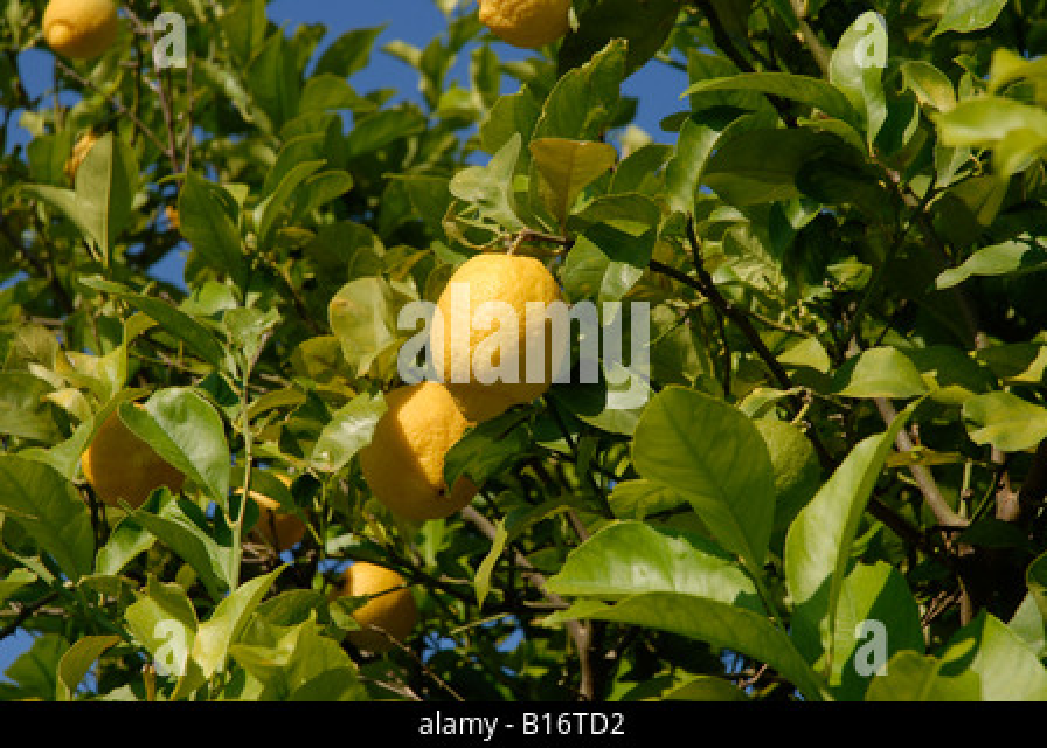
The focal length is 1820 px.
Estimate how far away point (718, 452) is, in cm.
72.7
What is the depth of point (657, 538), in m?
0.764
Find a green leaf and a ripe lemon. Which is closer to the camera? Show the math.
Green leaf: pixel (706, 629), depth ≈ 70.1 cm
Ripe lemon: pixel (496, 335), depth ≈ 85.5 cm
Depths: 70.1 < 85.5
Answer: green leaf
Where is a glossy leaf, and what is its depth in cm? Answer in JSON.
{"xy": [711, 466], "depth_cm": 72.7}
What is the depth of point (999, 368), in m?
0.956
